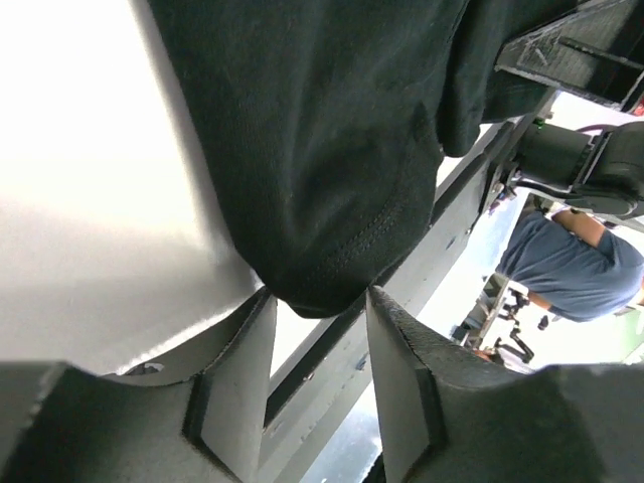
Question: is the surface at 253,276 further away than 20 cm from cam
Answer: No.

